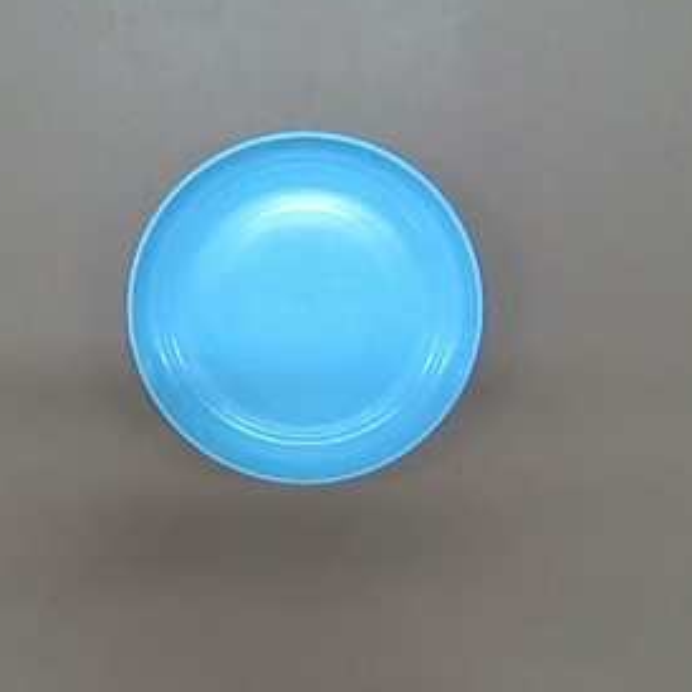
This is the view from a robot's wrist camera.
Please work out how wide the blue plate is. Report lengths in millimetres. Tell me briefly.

196 mm wide.

